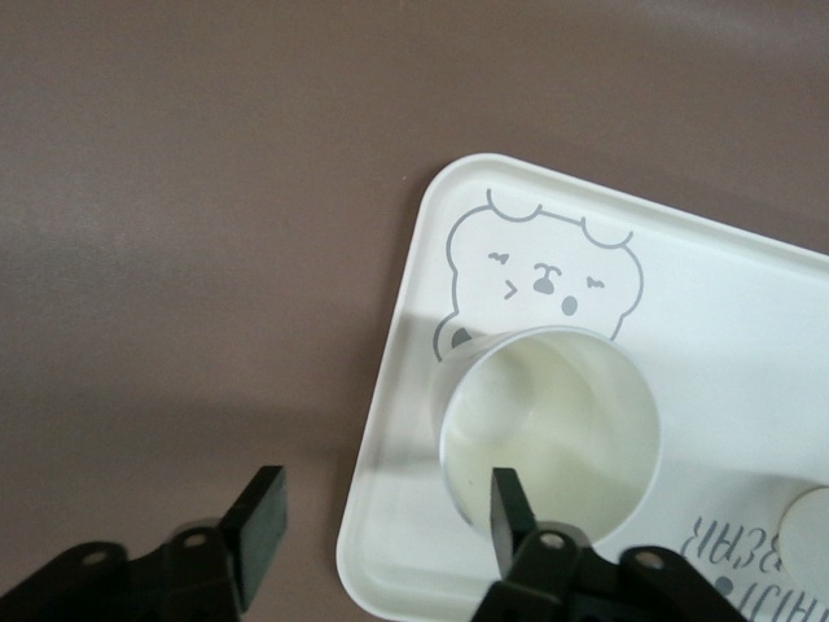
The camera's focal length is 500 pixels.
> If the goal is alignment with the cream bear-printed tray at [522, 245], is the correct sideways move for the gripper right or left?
Right
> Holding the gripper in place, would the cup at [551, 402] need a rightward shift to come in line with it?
No
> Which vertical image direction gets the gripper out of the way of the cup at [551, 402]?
Down
